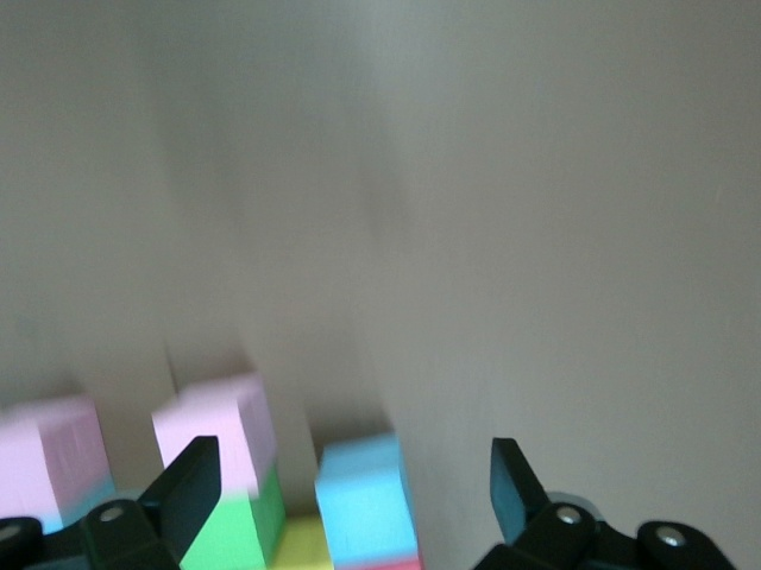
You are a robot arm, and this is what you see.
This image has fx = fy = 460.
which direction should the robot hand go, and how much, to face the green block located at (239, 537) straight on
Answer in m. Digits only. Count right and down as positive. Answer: [-0.09, +0.12]
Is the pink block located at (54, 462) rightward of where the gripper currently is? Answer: no
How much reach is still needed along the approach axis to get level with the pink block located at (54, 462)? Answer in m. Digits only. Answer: 0.14
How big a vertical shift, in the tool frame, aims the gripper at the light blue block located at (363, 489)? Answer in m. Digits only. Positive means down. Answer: +0.07
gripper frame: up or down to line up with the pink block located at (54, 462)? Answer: down
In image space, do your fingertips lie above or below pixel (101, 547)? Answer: above
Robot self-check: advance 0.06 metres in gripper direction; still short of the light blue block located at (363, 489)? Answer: yes
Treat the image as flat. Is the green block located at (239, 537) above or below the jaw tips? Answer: below
